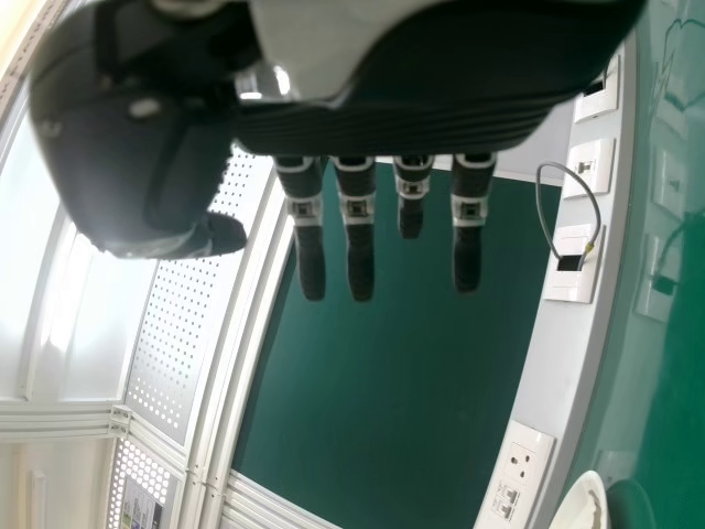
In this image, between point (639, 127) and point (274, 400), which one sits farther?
point (274, 400)

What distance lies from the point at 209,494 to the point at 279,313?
1.319 feet

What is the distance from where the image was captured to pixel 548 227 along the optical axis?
61.0cm

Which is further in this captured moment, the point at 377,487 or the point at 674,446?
the point at 377,487

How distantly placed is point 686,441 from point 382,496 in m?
0.554

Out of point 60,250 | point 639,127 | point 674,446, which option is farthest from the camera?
point 60,250

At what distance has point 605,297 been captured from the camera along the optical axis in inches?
18.68

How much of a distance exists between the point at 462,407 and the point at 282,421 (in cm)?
32.2

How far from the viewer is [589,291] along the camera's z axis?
1.610 ft

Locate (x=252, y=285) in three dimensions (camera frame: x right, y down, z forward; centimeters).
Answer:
(-23.4, 4.0, 77.1)

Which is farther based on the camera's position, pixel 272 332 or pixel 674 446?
pixel 272 332

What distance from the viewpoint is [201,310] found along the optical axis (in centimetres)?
82.1

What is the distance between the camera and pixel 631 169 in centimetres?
49.4

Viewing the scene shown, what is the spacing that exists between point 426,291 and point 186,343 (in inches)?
20.65

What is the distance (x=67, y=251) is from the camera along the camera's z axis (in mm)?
698

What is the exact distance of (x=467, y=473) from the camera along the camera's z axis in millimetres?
576

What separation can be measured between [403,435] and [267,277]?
0.379m

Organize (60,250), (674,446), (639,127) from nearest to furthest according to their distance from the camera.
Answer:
(674,446), (639,127), (60,250)

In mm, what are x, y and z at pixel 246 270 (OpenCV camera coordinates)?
(-252, 11, 787)

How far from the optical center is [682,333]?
0.220 m

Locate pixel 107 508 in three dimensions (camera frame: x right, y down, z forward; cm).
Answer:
(-71.7, 65.2, 85.6)

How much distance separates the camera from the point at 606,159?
52.0cm

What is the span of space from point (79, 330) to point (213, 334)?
0.326 m
